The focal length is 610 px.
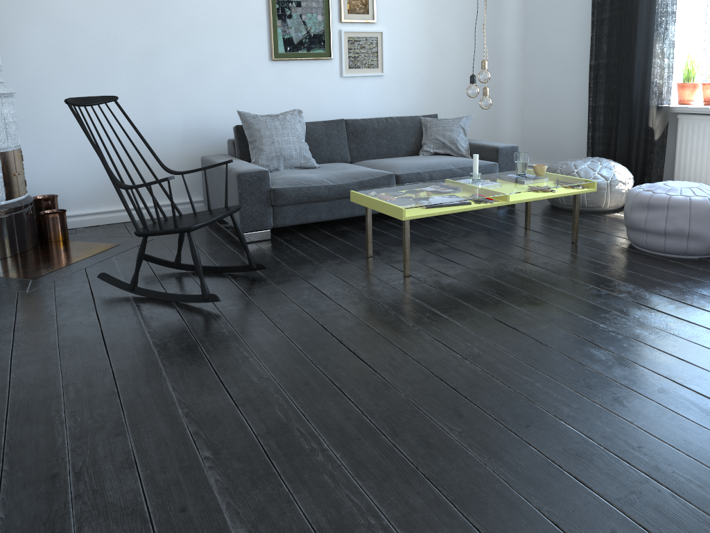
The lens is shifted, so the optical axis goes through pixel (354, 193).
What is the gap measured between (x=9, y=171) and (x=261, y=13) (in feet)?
7.41

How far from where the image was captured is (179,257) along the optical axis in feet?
11.4

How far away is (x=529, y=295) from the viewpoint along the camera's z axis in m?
2.99

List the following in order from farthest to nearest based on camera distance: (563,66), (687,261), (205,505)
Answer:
(563,66)
(687,261)
(205,505)

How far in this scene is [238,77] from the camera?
5.00m

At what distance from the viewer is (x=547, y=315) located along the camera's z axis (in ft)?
8.97

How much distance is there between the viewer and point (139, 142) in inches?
186

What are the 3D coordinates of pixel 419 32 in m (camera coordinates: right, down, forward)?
(0.61, -1.50, 5.72)

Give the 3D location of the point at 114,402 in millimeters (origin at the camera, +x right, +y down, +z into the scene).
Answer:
(-823, 713, 2090)

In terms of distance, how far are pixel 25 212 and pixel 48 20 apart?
54.7 inches

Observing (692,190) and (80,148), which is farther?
(80,148)

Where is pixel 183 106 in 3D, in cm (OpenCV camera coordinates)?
(-136, -69, 484)

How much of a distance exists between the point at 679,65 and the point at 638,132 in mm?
708

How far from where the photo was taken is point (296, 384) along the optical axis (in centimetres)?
218

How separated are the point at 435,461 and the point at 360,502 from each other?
27 cm

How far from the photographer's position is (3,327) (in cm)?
276

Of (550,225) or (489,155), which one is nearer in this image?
(550,225)

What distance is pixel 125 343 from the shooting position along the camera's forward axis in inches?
101

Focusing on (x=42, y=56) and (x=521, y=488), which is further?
(x=42, y=56)

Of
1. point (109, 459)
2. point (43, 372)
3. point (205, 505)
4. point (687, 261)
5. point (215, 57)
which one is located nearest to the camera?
point (205, 505)

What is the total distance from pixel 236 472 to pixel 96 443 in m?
0.48

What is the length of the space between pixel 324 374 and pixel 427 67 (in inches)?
162

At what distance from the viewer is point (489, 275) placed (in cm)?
329
